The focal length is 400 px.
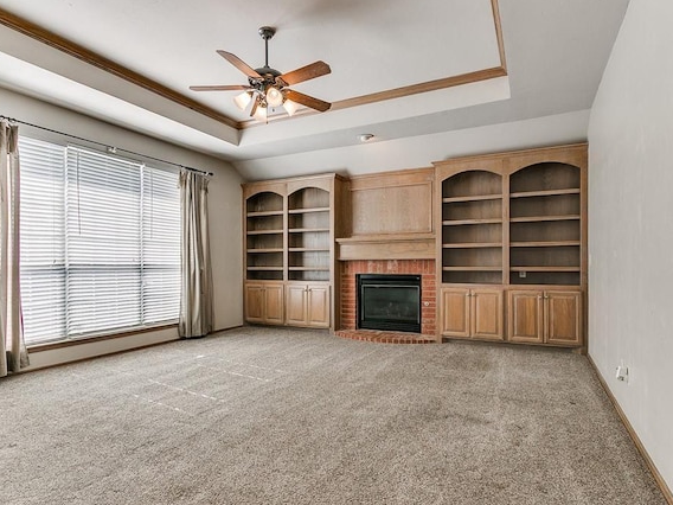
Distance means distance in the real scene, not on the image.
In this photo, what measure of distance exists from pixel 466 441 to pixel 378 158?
4.33 metres

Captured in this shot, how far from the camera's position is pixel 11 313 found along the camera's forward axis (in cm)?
392

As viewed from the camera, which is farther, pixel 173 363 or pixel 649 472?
pixel 173 363

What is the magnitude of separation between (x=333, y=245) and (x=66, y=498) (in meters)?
4.67

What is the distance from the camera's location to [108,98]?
4116mm

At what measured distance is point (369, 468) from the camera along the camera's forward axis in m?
2.09

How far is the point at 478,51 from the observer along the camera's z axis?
11.6 ft

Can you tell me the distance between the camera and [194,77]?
4.24 m

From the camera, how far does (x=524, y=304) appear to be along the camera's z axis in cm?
482

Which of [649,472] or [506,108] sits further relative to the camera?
[506,108]

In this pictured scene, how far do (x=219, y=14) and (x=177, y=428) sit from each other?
3040mm

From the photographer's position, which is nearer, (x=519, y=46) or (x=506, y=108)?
(x=519, y=46)

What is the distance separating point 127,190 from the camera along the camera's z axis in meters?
5.14

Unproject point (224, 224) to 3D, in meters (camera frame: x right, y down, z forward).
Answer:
(-1.85, -0.46, 6.67)

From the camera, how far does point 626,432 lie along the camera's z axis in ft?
7.92

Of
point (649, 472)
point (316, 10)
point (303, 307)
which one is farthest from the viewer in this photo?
point (303, 307)

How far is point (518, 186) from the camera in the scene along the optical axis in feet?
17.2

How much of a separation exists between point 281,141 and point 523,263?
3.67 metres

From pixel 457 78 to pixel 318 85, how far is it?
4.86 feet

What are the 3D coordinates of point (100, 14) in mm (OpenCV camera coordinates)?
(-1816, -1829, 3155)

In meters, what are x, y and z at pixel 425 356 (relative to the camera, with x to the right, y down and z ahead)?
(1.06, 1.23, 4.61)

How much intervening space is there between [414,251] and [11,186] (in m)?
4.65

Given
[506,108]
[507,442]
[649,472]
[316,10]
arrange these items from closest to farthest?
[649,472] < [507,442] < [316,10] < [506,108]
